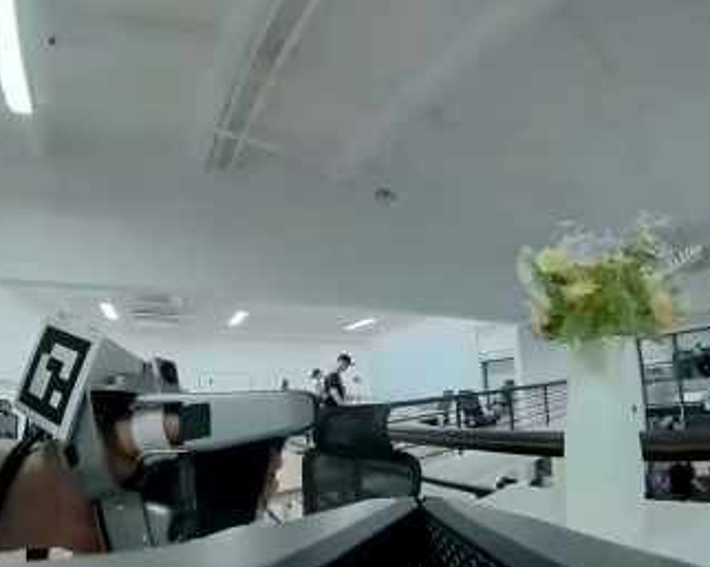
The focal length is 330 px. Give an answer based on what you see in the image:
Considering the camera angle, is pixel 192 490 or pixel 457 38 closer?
pixel 192 490

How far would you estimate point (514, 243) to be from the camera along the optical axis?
4.263 meters

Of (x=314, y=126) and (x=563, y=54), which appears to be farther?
(x=314, y=126)

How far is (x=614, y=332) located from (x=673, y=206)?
4.784 metres

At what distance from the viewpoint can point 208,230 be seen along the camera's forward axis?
3.295 meters

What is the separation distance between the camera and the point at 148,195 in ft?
10.096

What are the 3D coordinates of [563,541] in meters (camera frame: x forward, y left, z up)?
(0.057, -0.050, -0.064)

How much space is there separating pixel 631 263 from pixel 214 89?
9.552ft

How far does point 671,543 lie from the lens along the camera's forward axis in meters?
0.176

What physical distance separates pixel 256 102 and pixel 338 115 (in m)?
0.699

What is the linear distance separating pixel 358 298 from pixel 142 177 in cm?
254.5

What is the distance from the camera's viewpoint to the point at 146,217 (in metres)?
3.097

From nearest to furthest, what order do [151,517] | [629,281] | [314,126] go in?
1. [151,517]
2. [629,281]
3. [314,126]

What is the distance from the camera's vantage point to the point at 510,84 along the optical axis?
95.78 inches

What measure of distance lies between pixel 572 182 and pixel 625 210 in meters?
1.020

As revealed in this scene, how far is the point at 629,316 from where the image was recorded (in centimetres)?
26.2

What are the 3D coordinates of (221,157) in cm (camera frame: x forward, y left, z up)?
(313.0, 127.0, 119.0)

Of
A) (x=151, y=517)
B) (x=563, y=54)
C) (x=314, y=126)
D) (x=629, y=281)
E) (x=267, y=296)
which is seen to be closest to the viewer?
(x=151, y=517)

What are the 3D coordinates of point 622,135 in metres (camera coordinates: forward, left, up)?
(2.548, -2.520, 1.583)

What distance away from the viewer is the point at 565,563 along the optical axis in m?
0.048

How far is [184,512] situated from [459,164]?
3.620m

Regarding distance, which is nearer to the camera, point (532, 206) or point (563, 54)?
point (563, 54)

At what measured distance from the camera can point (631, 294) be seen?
10.27 inches
